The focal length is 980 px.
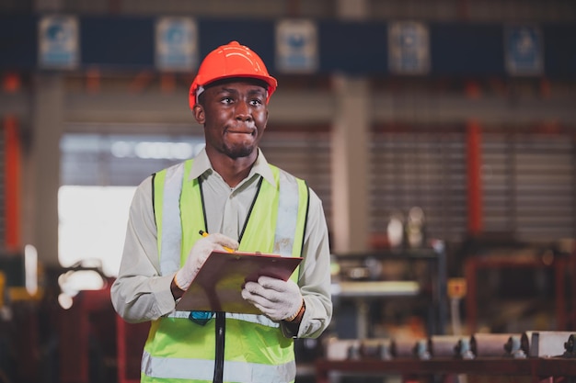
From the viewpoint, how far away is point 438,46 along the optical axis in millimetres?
14086

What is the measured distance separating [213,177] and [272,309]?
57 cm

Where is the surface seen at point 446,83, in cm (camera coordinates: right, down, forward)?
(293, -201, 1808)

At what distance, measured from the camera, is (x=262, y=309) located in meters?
2.89

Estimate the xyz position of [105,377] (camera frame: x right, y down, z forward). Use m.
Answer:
(-1.56, 1.59, 8.38)

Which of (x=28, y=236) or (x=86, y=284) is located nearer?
(x=86, y=284)

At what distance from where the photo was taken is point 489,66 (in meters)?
14.1

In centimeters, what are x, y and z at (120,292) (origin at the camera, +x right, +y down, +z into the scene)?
(-53, 32, 308)

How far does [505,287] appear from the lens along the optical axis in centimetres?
1405

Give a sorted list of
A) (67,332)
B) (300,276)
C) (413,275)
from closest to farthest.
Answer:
1. (300,276)
2. (67,332)
3. (413,275)

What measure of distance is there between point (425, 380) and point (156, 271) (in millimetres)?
8255

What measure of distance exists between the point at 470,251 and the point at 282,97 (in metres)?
3.85

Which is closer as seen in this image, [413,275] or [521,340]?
[521,340]

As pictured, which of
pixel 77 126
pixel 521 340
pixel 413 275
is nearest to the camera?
pixel 521 340

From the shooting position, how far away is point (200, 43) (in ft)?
43.8

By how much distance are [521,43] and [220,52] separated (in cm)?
1154

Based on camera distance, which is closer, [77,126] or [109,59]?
[109,59]

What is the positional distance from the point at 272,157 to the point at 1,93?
4848mm

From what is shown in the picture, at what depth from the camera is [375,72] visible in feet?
45.9

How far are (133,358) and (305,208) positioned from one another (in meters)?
3.63

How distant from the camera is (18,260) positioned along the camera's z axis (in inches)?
453

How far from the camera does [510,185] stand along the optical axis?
711 inches

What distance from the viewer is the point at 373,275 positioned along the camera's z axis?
401 inches
